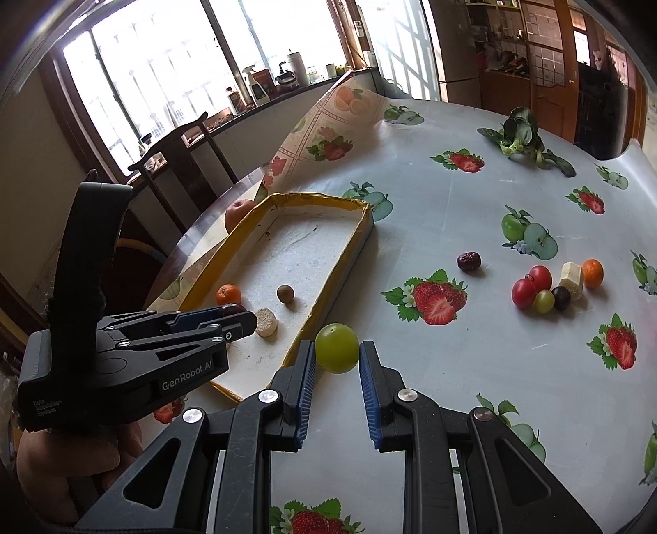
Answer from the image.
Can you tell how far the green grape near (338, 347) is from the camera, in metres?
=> 0.120 m
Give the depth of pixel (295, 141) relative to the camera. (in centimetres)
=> 45.3 cm
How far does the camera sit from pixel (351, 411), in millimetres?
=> 212 mm
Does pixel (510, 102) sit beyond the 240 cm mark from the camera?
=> No
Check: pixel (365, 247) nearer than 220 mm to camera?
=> No
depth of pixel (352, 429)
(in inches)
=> 7.9 in
